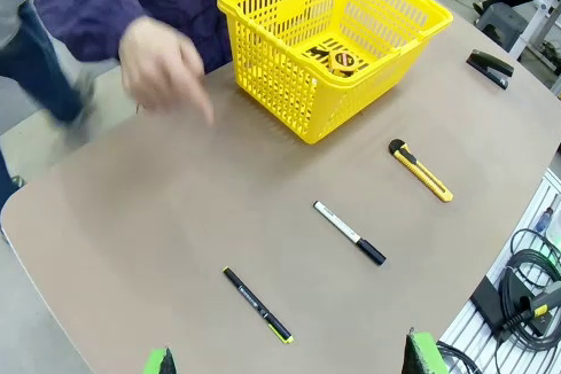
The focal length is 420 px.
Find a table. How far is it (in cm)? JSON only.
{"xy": [161, 191], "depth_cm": 61.2}
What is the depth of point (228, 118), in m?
0.688
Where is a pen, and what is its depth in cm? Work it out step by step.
Pixel: (255, 305)
Endpoints: (224, 269), (291, 342)
Apparent size = √((291 - 224)² + (342 - 269)²) = 99 px
Physical size ≈ 13.3 cm
Depth = focal length × physical size / apparent size = 420 × 13.3 / 99 = 56.4 cm
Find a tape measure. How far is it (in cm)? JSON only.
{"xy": [339, 56], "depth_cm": 77.8}
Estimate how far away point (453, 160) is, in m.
0.716
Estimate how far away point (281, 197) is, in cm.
63.1
